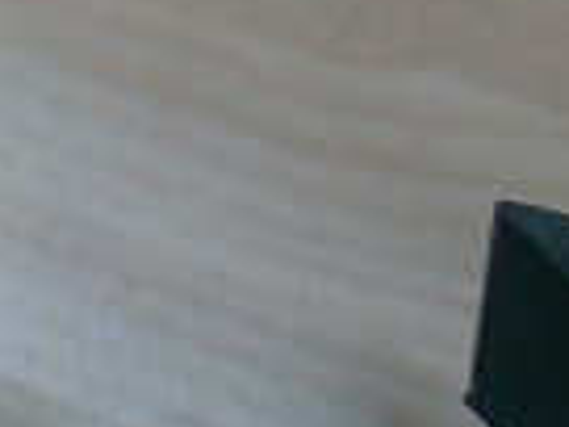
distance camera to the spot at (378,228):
140mm
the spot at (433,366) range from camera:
134mm
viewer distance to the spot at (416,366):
134mm
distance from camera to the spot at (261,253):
136mm
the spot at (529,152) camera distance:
149mm
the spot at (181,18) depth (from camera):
151mm
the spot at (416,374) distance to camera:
133mm
